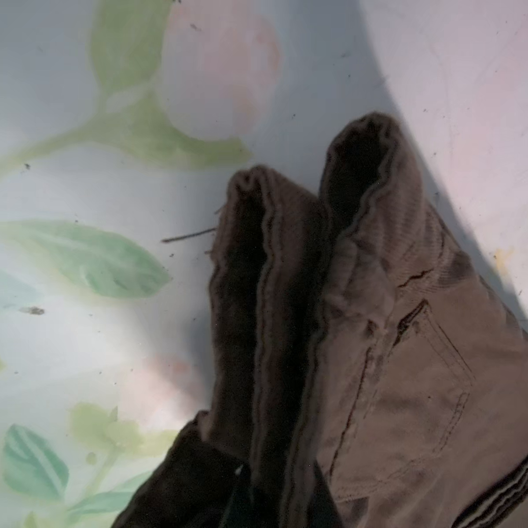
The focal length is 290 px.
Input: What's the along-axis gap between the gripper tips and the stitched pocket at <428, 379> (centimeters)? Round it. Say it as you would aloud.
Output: Nine centimetres
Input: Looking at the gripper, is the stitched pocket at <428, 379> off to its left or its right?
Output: Right
